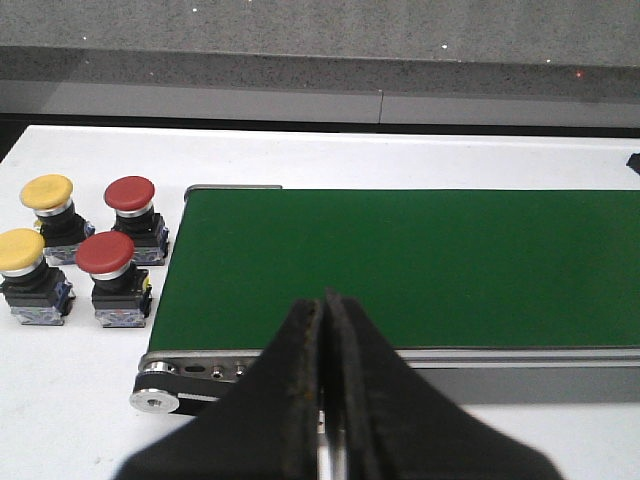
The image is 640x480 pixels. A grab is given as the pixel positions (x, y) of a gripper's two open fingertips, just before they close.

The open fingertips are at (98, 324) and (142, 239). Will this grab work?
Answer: Yes

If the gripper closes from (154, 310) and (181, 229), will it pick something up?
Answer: No

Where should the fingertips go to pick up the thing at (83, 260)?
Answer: [[71, 294], [156, 262]]

